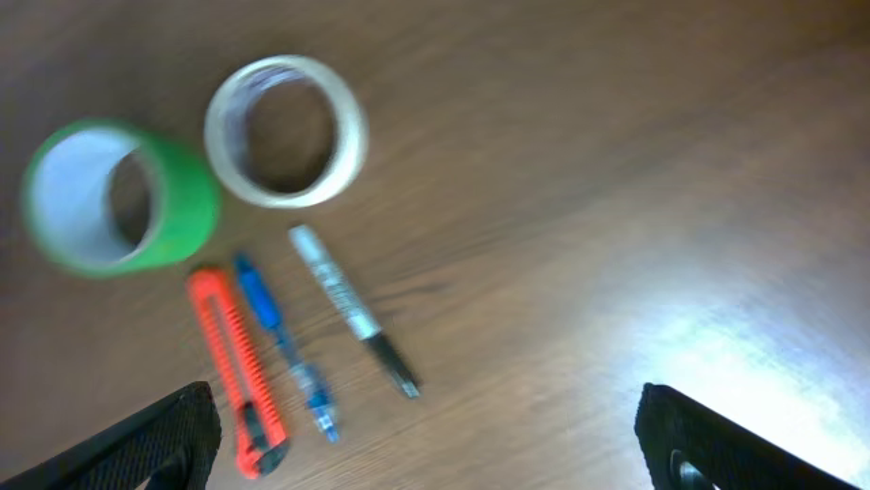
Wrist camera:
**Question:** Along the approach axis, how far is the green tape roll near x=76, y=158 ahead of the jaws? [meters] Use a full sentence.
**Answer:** To be level with the green tape roll near x=76, y=158, the gripper must still advance 0.194m.

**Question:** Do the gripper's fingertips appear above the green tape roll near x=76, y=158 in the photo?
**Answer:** No.

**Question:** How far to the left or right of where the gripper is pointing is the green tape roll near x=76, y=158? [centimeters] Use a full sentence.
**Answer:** Measured left/right from the fingertips, the green tape roll near x=76, y=158 sits 22.0cm to the left.

